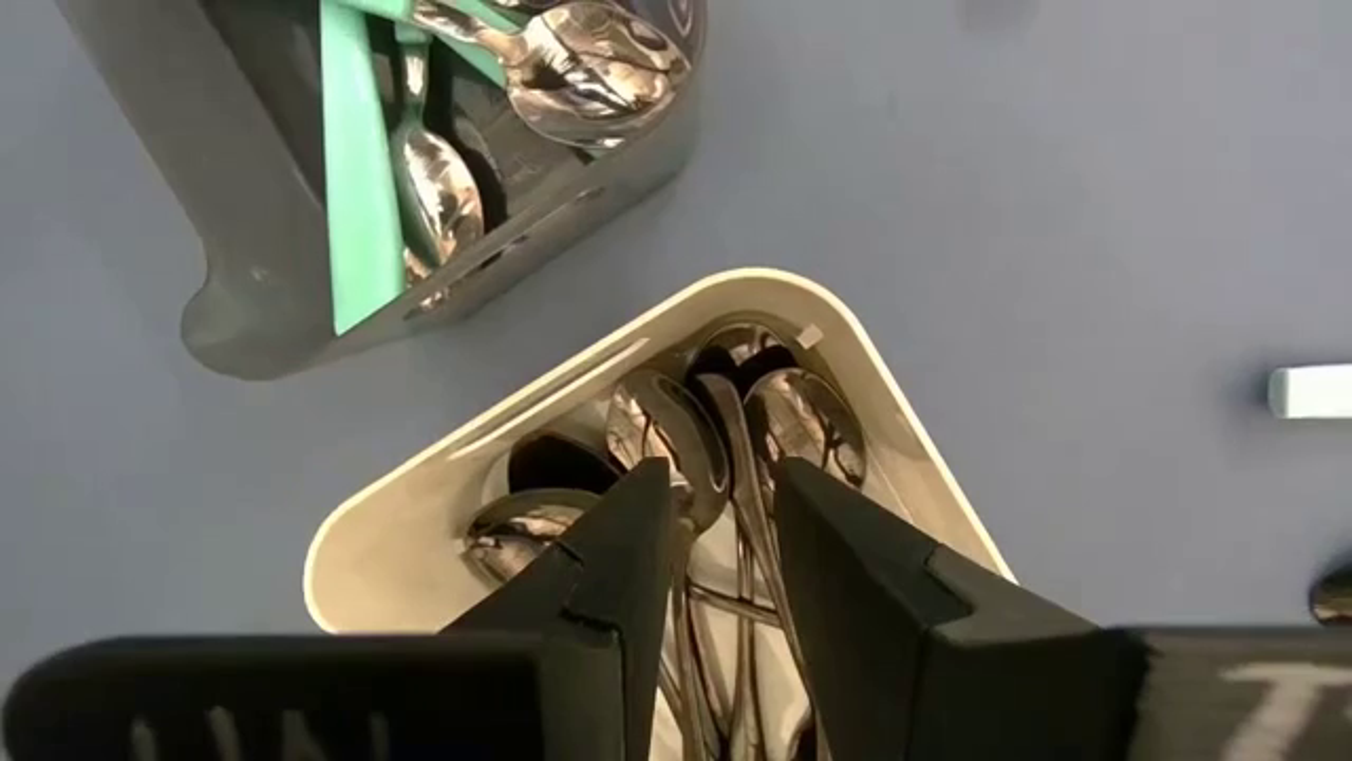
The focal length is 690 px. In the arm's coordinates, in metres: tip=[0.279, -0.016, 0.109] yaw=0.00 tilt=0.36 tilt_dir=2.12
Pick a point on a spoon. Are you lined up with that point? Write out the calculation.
Spoon: at (594, 66)
Spot straight below the gripper: (771, 431)
Offset right in the image ≈ -0.043 m
Offset up in the image ≈ 0.093 m
Image right, in the arm's axes = (cos(yaw), sin(yaw)) = (cos(0.00), sin(0.00)) = (1.000, 0.000)
Image up, in the arm's axes = (-sin(yaw), cos(yaw)) = (0.000, 1.000)
Move = offset right * image right + offset up * image up = -0.043 * (1.000, 0.000) + 0.093 * (0.000, 1.000) = (-0.043, 0.093) m
New position = tip + move = (0.279, -0.016) + (-0.043, 0.093) = (0.236, 0.077) m
Distance to move = sqrt((-0.043)^2 + 0.093^2) = 0.102 m
Lined up (within 0.02 m)? 0.102 >= 0.02, so no
